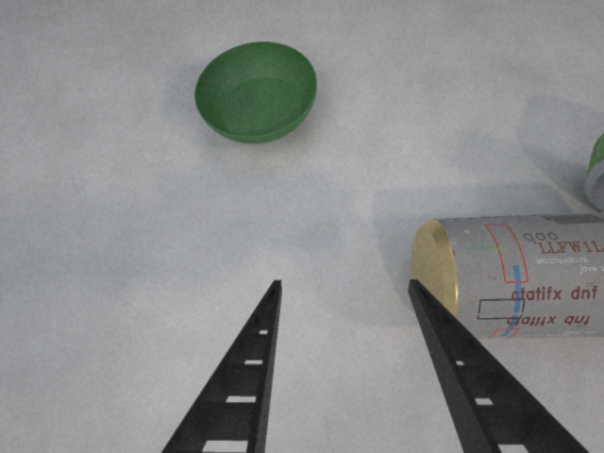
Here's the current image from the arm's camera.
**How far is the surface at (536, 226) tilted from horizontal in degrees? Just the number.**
33

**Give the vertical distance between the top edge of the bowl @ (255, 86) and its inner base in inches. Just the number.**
0.9

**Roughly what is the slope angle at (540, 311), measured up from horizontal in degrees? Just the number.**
44

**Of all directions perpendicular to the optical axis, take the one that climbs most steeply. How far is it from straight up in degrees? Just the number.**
68

